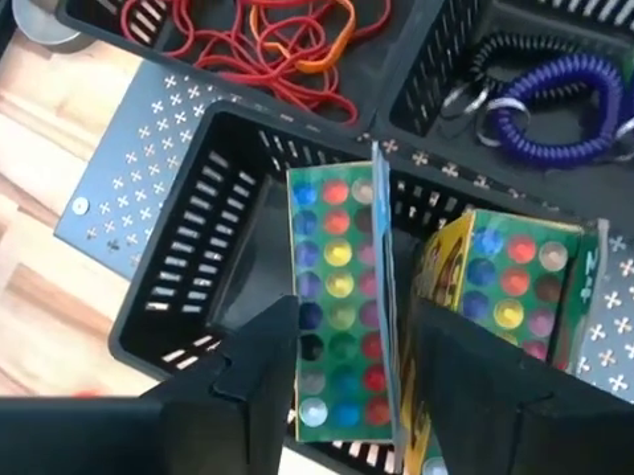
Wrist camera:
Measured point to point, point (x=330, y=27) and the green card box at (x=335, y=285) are 0.17 meters apart.
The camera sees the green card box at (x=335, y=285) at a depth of 0.11 meters.
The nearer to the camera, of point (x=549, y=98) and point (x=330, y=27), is point (x=549, y=98).
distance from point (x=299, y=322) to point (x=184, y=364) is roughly 0.09 meters
